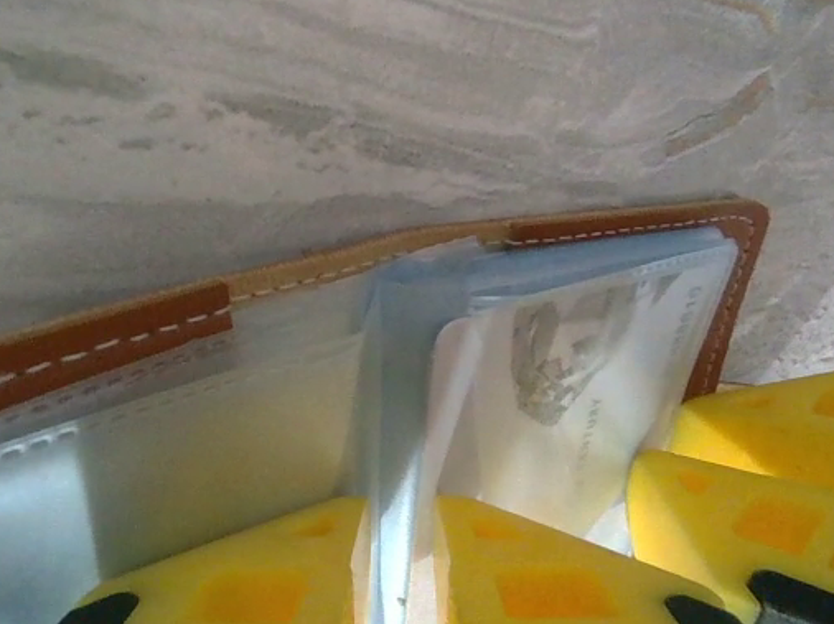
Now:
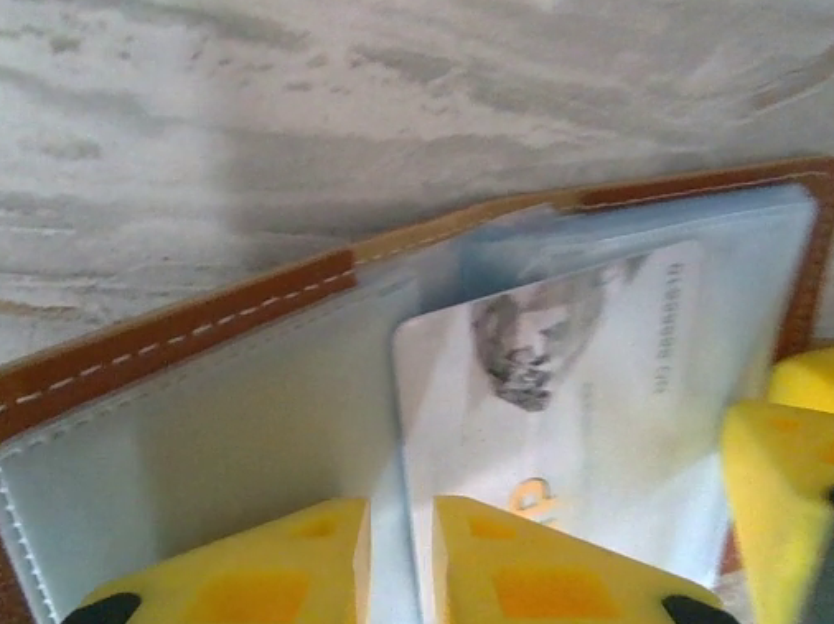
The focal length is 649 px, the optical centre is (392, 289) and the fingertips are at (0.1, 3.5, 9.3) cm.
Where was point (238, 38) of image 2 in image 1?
[49, 84]
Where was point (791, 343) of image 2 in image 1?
[700, 387]
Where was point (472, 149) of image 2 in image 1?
[361, 209]
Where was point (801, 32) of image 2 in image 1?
[713, 75]
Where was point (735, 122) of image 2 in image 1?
[648, 170]
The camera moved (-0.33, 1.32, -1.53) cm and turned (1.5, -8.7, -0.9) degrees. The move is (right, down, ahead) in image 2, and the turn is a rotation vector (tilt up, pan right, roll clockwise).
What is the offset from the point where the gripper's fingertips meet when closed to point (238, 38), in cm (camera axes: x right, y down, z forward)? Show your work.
Match in image 1: (49, 84)
Lens distortion: small
Corrected for the turn = (49, 84) rotated by (-1.5, 8.7, 0.9) degrees = (171, 111)
Disparity in y = 111 - 38 = 73 px
Pixels from centre = 111 - 289 = -178 px
Depth = (focal length * move down - pixels from centre * move ahead) / disparity = (649 * 1.32 - (-178) * (-1.53)) / 73 = (856.68 - 272.34) / 73 = 584.34 / 73 = 8.0 cm
Right of the camera = (x - centre x) * depth / focal length = (238 - 392) * 8.0 / 649 = -1.9 cm
Down from the camera = (y - centre y) * depth / focal length = (38 - 289) * 8.0 / 649 = -3.1 cm
Offset = (right, down, depth) - fingertips = (-1.9, -3.1, 8.0) - (0.1, 3.5, 9.3) = (-2.0, -6.6, -1.3) cm
Between the fingers? no
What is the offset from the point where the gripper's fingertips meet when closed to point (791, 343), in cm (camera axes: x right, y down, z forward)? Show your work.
Match in image 1: (700, 387)
Lens distortion: small
Corrected for the turn = (700, 387) rotated by (-1.5, 8.7, 0.9) degrees = (831, 420)
Disparity in y = 420 - 343 = 77 px
Pixels from centre = 420 - 289 = 131 px
Depth = (focal length * move down - pixels from centre * move ahead) / disparity = (649 * 1.32 - 131 * (-1.53)) / 77 = (856.68 - (-200.43)) / 77 = 1057.11 / 77 = 13.7 cm
Right of the camera = (x - centre x) * depth / focal length = (791 - 392) * 13.7 / 649 = 8.4 cm
Down from the camera = (y - centre y) * depth / focal length = (343 - 289) * 13.7 / 649 = 1.1 cm
Offset = (right, down, depth) - fingertips = (8.4, 1.1, 13.7) - (0.1, 3.5, 9.3) = (8.3, -2.4, 4.4) cm
Between the fingers? no
